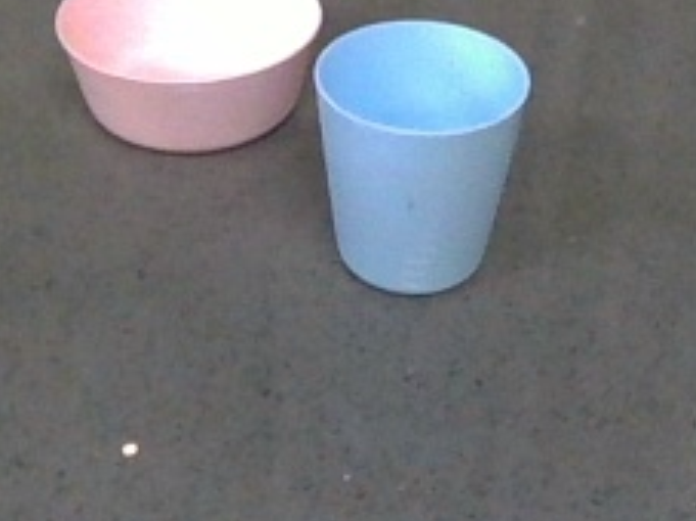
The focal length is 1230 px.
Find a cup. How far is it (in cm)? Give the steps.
Pixel: (424, 99)
Edge pixels: (423, 19), (423, 292)
Size in pixels = 292 − 19 = 273 px
Actual size ≈ 10.7 cm
Depth = focal length × actual size / size in pixels = 1230 × 10.7 / 273 = 48.2 cm
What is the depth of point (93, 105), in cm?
56.1
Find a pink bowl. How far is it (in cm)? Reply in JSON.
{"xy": [185, 44], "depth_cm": 61.9}
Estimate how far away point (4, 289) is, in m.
0.474
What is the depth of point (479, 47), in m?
0.473
